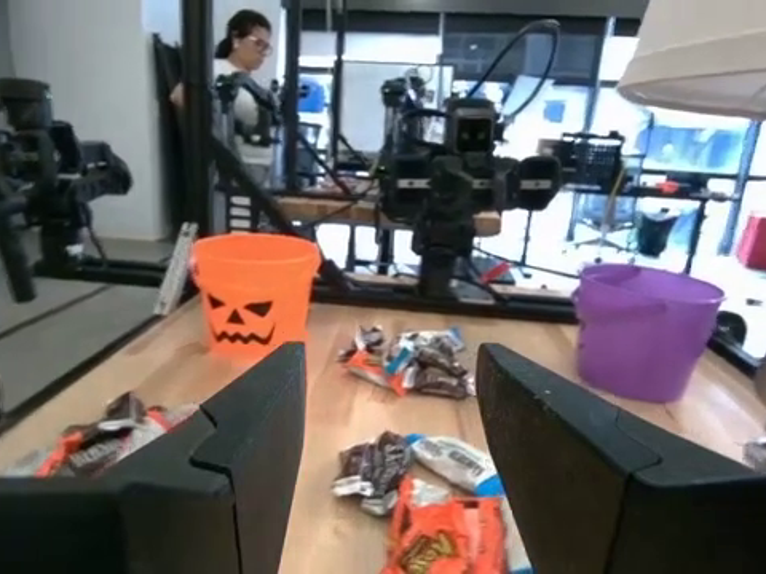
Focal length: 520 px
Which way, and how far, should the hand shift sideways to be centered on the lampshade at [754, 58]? right by 0.141 m
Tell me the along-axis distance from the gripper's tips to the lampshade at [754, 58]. 0.119 m
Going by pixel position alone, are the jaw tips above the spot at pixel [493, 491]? yes
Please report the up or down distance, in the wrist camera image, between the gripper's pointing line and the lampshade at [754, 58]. up by 0.068 m
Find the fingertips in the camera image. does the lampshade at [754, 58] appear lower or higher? higher
